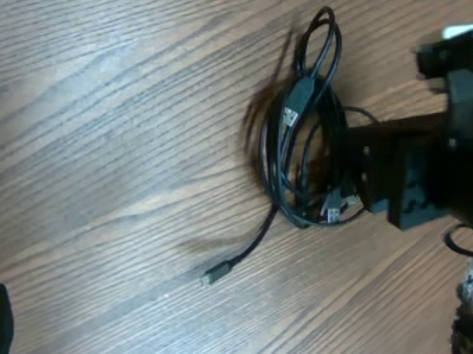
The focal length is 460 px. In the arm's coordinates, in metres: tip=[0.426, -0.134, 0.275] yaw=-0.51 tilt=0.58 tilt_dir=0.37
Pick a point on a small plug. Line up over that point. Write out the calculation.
Small plug: pixel (216, 272)
Going straight down, the gripper lands at: (96, 188)
Gap right in the picture ≈ 0.101 m
Gap up in the picture ≈ -0.076 m
Picture right, in the arm's axes = (cos(yaw), sin(yaw)) = (cos(-0.51), sin(-0.51)) = (0.873, -0.488)
Picture up, in the arm's axes = (-sin(yaw), cos(yaw)) = (0.488, 0.873)
Move = gap right × picture right + gap up × picture up = 0.101 × (0.873, -0.488) + (-0.076) × (0.488, 0.873) = (0.051, -0.116) m
Goal = tip + move = (0.426, -0.134) + (0.051, -0.116) = (0.477, -0.250) m
Distance to move = √(0.051² + (-0.116)²) = 0.127 m
Already lined up (within 0.02 m)? 0.127 ≥ 0.02, so no
